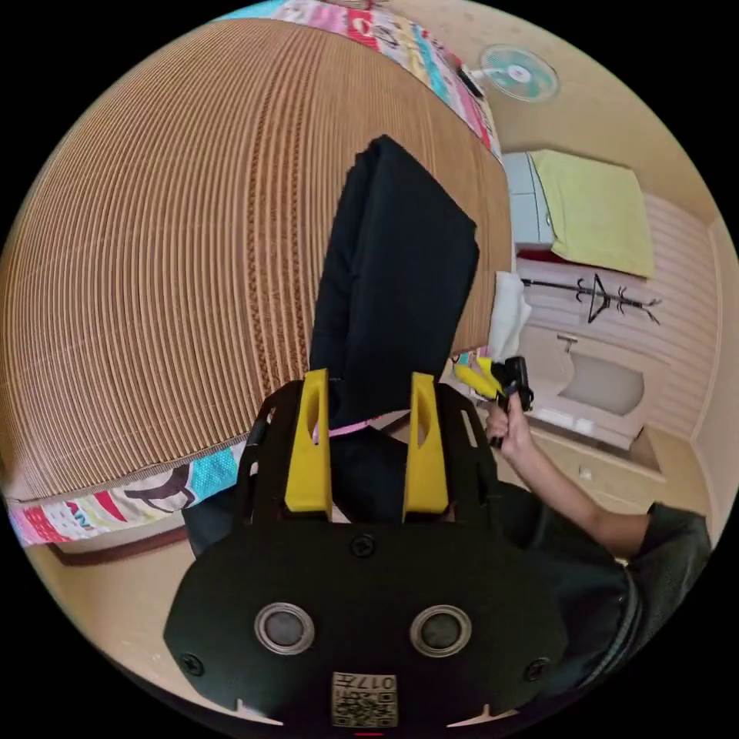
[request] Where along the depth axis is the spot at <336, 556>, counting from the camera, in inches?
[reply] 1.7 inches
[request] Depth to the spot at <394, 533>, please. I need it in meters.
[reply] 0.049 meters
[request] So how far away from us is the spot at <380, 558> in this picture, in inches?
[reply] 1.7 inches
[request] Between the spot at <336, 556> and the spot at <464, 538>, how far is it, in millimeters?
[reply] 35 millimeters
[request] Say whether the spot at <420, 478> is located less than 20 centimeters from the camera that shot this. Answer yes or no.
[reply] Yes
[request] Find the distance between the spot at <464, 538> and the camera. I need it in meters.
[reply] 0.047 meters
